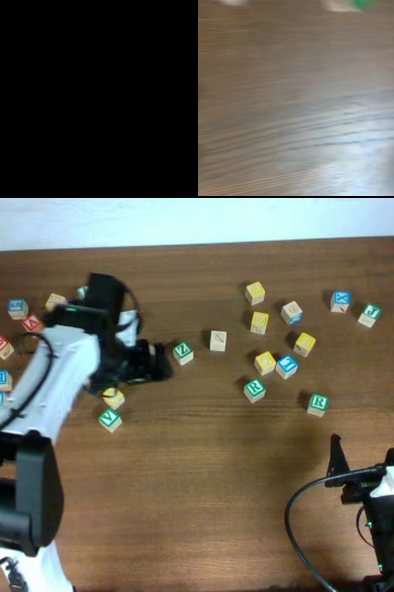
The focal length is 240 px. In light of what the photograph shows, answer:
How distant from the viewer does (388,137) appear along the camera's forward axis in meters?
0.227

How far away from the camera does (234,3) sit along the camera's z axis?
0.481ft

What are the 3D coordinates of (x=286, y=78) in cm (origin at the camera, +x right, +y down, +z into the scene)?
(-0.7, -1.4, 17.5)

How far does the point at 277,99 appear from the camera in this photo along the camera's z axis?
17.8 centimetres

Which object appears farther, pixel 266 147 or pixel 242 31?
pixel 266 147

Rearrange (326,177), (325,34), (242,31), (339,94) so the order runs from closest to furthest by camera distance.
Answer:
1. (242,31)
2. (325,34)
3. (339,94)
4. (326,177)

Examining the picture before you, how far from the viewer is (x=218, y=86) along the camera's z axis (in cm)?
16.0

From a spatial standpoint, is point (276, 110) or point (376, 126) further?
point (376, 126)

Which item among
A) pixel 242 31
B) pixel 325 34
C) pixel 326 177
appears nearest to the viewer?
pixel 242 31

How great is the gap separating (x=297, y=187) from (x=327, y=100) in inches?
3.22

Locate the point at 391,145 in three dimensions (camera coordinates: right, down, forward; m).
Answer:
(0.090, 0.045, 0.232)

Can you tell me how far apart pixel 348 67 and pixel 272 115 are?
0.070 metres

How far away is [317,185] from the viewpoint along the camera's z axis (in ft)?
0.711

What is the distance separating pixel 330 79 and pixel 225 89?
0.081 m

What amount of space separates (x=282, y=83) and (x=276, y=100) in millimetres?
13

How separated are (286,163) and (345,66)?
0.301 ft

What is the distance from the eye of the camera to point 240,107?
0.556 feet

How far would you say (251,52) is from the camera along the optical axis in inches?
6.30

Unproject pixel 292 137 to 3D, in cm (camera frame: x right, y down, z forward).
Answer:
(-0.4, 3.2, 19.2)

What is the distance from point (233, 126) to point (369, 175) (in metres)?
0.142

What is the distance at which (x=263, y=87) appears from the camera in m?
0.171

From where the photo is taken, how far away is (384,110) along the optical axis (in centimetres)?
21.6

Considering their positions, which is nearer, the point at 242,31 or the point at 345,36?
the point at 242,31
